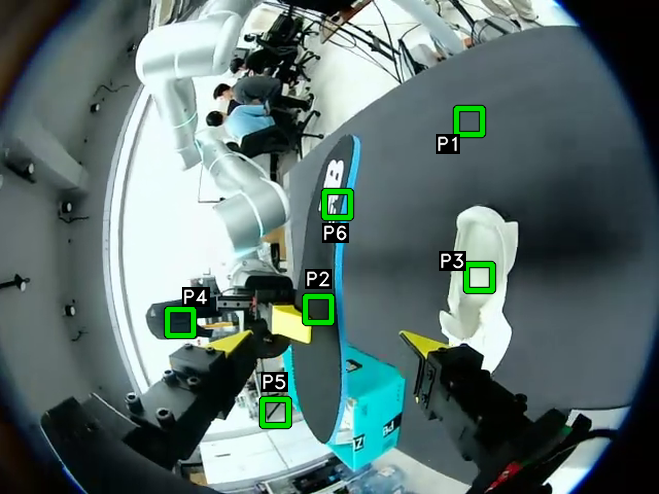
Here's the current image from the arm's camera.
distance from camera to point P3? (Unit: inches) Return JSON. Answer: {"result_in": 10.1}
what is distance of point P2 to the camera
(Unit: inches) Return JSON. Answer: {"result_in": 6.0}
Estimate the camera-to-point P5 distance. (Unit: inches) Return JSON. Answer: {"result_in": 107.9}
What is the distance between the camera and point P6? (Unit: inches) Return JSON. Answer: {"result_in": 5.6}
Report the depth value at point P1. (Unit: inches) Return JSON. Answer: {"result_in": 10.9}
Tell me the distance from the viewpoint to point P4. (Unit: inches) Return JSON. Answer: {"result_in": 63.3}
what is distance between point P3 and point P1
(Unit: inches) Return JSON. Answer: {"result_in": 10.8}
